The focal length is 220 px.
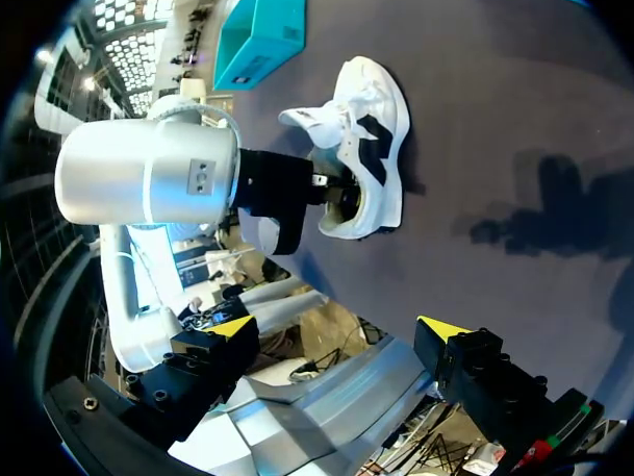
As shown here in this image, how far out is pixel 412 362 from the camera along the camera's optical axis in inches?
24.85

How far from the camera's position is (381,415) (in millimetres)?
487

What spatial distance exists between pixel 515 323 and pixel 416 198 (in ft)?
0.806

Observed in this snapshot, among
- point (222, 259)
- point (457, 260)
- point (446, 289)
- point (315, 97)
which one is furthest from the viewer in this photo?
point (222, 259)

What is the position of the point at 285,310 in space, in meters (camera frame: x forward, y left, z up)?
(1.750, 0.268, -0.606)

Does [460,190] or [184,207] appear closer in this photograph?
[184,207]

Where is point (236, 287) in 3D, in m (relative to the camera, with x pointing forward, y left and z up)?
(3.781, 1.489, -0.908)

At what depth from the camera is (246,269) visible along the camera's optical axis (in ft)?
14.271

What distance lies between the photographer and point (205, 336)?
0.081 m

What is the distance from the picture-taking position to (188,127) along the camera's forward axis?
5.87 inches

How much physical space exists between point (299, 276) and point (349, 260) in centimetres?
24.3

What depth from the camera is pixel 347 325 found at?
6.338 ft

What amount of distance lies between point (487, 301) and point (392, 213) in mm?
199

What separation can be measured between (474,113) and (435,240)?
0.192 meters

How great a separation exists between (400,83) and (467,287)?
32.5 cm

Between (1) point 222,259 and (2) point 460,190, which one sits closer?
(2) point 460,190

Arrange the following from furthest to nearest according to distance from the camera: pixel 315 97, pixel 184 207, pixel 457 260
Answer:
pixel 315 97
pixel 457 260
pixel 184 207

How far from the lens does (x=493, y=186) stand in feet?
0.653

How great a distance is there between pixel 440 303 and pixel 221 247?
529.9cm

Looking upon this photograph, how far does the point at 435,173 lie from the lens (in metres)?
0.262

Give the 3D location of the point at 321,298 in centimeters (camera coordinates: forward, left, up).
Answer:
(197.1, -3.3, -55.7)

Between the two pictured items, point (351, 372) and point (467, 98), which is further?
point (351, 372)

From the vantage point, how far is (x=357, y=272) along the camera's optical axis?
44.5 centimetres
